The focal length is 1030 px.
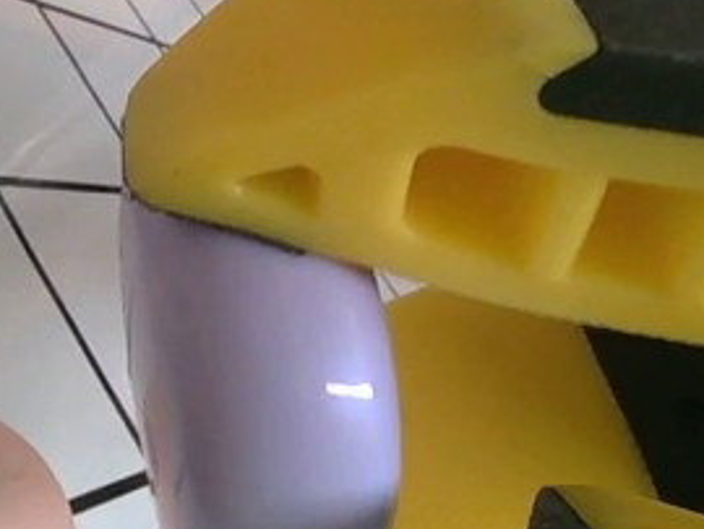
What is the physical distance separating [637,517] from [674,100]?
0.037m

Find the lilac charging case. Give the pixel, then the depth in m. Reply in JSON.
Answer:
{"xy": [259, 415], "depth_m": 0.085}

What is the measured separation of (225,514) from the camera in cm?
8.7

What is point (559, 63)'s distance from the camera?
2.67 inches

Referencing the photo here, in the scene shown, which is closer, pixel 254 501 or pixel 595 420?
pixel 254 501

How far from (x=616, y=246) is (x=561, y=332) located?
0.067 metres

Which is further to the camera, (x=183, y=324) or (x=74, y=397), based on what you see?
(x=74, y=397)

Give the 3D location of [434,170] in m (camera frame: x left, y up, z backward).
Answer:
(-0.006, 0.007, -0.082)

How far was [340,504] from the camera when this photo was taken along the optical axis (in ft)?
0.288

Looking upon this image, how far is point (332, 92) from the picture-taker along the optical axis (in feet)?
0.247

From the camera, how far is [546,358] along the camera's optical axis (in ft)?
0.470

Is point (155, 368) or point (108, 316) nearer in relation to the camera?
point (155, 368)

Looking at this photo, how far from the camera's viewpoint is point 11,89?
347mm

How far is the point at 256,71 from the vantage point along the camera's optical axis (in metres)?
0.081

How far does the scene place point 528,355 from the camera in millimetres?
143

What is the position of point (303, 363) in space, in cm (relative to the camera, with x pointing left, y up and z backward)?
(0.4, -0.8, -8.5)

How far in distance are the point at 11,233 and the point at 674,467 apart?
0.699 feet
